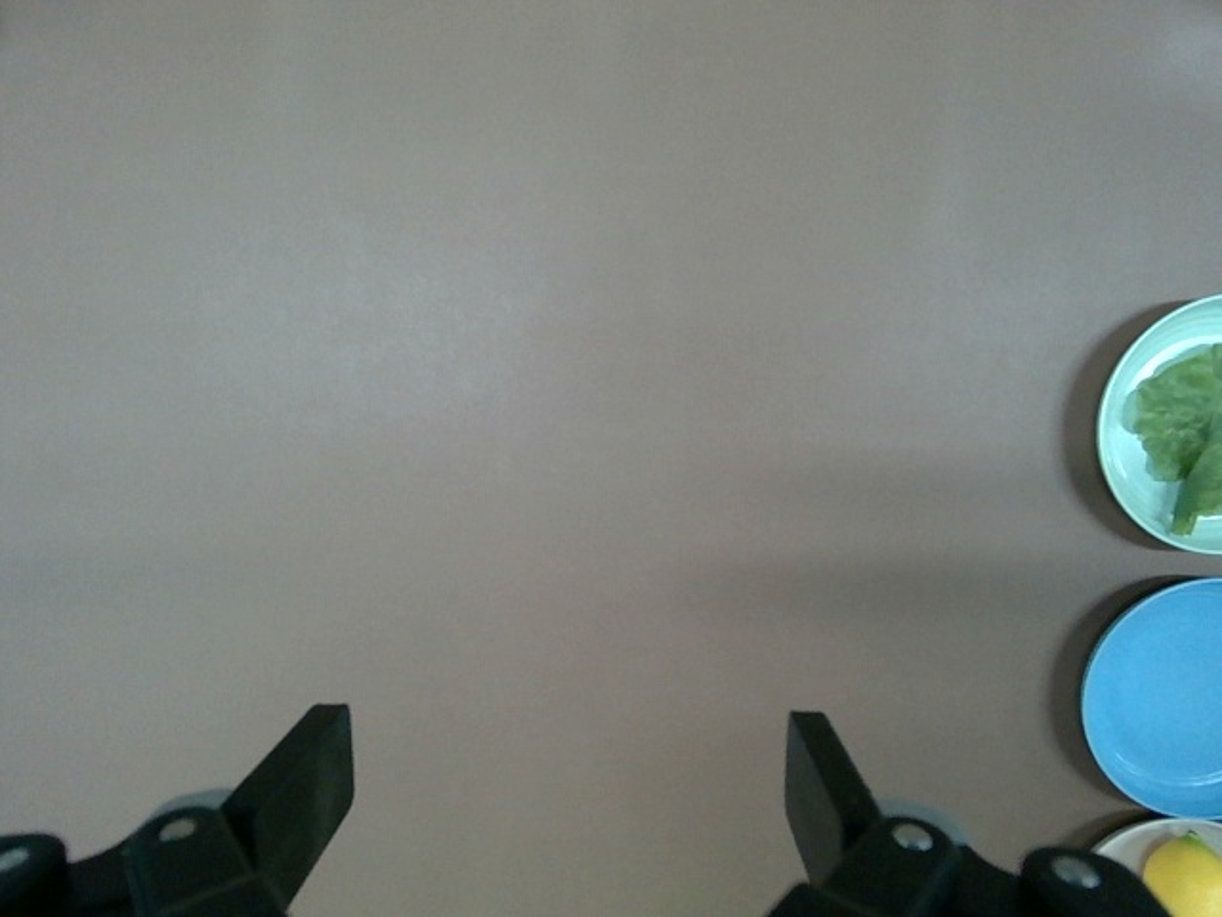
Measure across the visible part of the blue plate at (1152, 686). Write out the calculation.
Actual size ≈ 17.5 cm
Edge pixels: (1151, 597), (1151, 809)
Size in pixels = 809 - 597 = 212 px
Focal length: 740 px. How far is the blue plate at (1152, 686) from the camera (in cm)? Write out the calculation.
Depth = focal length × actual size / size in pixels = 740 × 17.5 / 212 = 61.1 cm
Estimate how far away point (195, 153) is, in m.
0.581
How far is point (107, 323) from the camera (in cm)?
59.6
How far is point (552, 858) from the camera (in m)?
0.634
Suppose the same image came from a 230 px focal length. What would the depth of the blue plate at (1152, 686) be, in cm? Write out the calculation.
Depth = focal length × actual size / size in pixels = 230 × 17.5 / 212 = 19.0 cm
